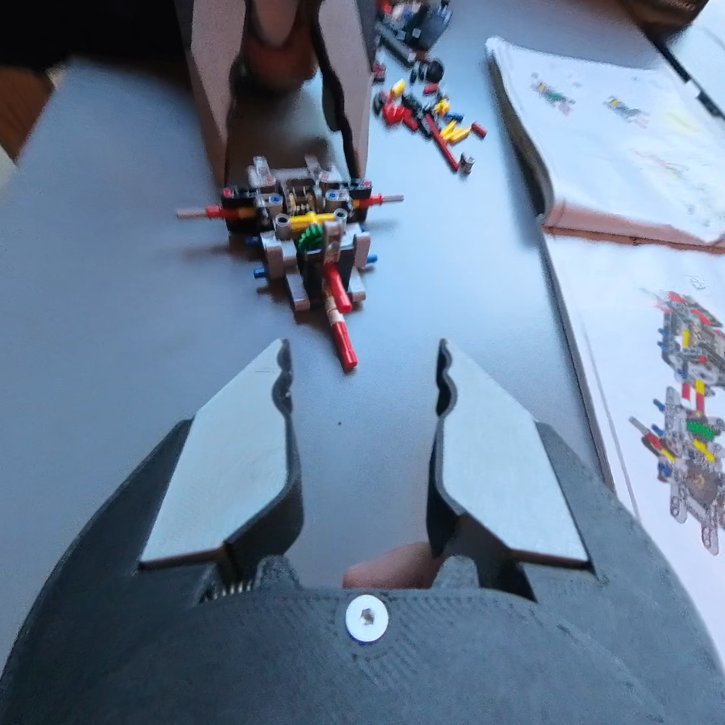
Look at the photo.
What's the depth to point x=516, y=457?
8.0 centimeters

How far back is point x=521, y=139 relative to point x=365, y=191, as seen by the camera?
7.0 centimeters

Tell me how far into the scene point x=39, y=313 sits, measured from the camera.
17.6 centimeters

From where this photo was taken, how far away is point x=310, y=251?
17.3 centimeters

